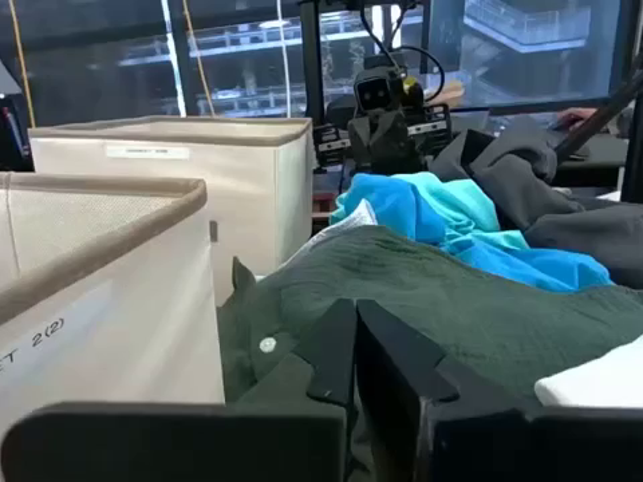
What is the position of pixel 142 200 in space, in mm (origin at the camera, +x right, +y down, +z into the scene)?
(-105, -24, 250)

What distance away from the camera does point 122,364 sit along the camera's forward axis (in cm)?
14.2

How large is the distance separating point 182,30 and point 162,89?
1.460 ft

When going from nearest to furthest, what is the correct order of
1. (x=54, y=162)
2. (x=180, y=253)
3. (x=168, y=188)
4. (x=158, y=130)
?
(x=180, y=253) < (x=168, y=188) < (x=54, y=162) < (x=158, y=130)

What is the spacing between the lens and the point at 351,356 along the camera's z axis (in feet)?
0.243

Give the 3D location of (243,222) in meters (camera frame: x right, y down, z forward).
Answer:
(-0.089, -0.020, 0.489)

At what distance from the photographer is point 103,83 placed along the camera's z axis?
3.147 meters

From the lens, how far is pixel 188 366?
19.8 centimetres

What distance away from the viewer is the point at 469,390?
62 mm

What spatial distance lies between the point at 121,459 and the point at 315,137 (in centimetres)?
60.7

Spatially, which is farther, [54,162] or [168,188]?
[54,162]

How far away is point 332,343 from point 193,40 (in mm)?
3534

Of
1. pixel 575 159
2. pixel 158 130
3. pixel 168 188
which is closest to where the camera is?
pixel 168 188

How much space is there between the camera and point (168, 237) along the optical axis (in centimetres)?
16.8

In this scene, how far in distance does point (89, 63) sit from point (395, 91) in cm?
329.4

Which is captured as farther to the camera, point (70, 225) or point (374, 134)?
point (374, 134)

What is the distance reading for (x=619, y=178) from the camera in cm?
98.6

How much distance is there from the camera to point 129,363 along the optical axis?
0.147 meters

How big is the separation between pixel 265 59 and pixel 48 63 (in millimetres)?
1588

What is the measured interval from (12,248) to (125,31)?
11.214ft

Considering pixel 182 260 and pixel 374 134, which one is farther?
pixel 374 134

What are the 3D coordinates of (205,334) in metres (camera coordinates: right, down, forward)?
(-0.059, 0.047, 0.218)

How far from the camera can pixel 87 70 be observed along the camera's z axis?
311.6cm
